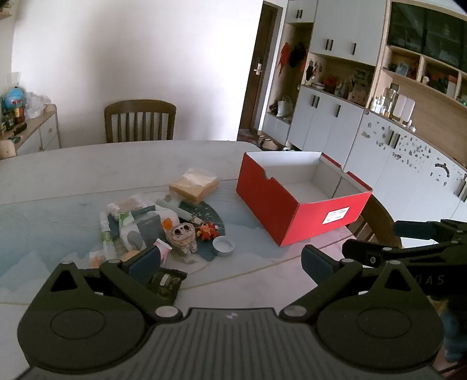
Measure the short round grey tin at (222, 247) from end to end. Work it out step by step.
Real span ≈ 4.2 cm
Opposite edges: (214, 238), (229, 255)
Apparent span = √((229 - 214)² + (255 - 238)²) = 23 px
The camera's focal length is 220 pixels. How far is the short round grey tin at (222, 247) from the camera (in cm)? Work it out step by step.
Distance from the camera = focal length × real span / apparent span = 220 × 4.2 / 23 = 40.2 cm
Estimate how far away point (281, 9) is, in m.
2.26
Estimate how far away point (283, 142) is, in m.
2.90
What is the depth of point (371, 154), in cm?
173.2
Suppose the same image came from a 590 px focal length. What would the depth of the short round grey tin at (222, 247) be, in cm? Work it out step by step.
Distance from the camera = focal length × real span / apparent span = 590 × 4.2 / 23 = 107.7 cm
